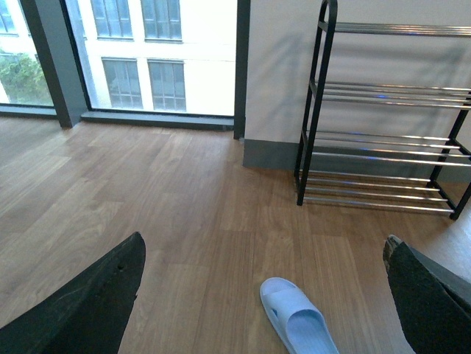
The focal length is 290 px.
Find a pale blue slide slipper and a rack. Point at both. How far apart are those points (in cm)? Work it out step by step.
Pale blue slide slipper: at (298, 322), depth ≈ 54.6 cm
Rack: at (360, 189), depth ≈ 100.3 cm
Gap across the image ≈ 39.1 cm
Depth gap = 100.3 − 54.6 = 45.7 cm
Total distance = √(gap across the image² + depth gap²) = √(39.1² + 45.7²) = 60.1 cm
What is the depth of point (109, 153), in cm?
122.8
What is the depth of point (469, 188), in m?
0.830
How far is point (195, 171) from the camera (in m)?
1.098
